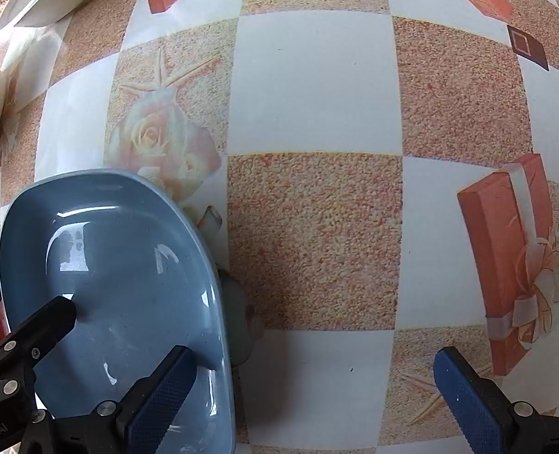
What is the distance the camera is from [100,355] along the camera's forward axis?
5.14 inches

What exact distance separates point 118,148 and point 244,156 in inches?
2.70

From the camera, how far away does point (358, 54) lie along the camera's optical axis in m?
0.099

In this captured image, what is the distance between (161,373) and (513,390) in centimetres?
17.0

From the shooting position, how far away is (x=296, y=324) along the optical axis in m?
0.116

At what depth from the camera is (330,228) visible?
111mm

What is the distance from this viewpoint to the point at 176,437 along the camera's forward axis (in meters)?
0.116

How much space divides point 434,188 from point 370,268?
1.64 inches

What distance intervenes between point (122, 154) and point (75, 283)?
2.99 inches

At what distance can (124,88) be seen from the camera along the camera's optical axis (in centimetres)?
12.1

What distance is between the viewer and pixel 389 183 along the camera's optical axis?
0.105 meters

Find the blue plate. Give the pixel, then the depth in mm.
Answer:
(126, 301), 126 mm

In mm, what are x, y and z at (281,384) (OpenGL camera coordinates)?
(0, -72, -118)

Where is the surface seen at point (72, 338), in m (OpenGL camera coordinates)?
(-0.130, -0.061, -0.132)

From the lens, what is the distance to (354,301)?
111 millimetres
